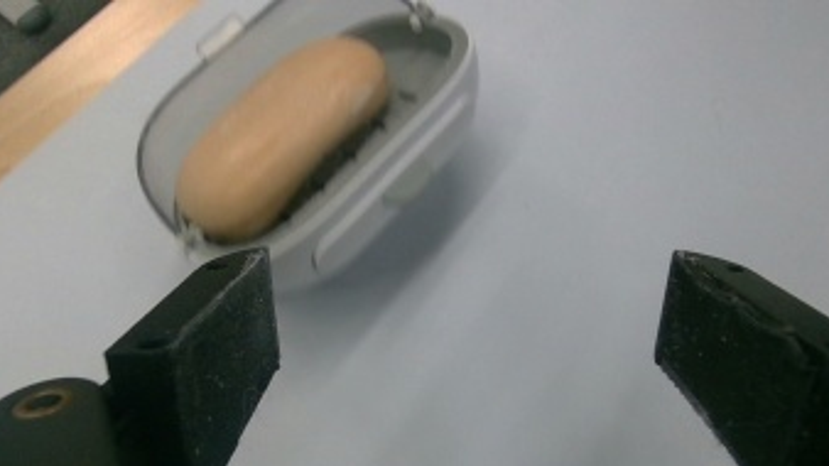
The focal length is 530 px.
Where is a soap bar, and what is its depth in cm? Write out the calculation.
Location: (317, 96)
Edge pixels: (194, 223), (364, 45)
Apparent span = √((364 − 194)² + (223 − 45)²) = 246 px
True span ≈ 8.6 cm
Distance = focal length × true span / apparent span = 530 × 8.6 / 246 = 18.5 cm
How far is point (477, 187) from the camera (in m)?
0.232
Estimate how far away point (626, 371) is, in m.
0.207
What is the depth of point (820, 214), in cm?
22.3
